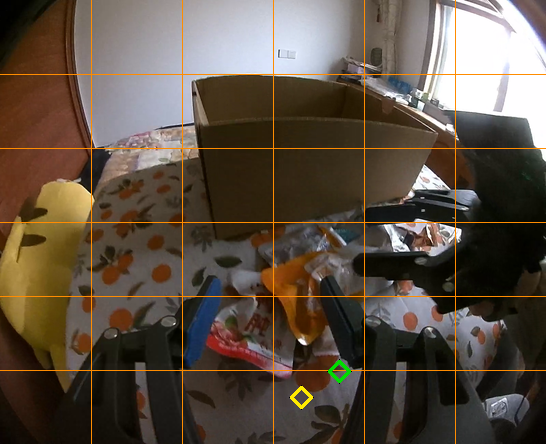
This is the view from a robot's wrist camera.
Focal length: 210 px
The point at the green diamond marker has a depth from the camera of 13 cm.
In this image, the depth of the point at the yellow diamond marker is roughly 12 cm.
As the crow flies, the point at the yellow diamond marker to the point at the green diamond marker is 4 cm.
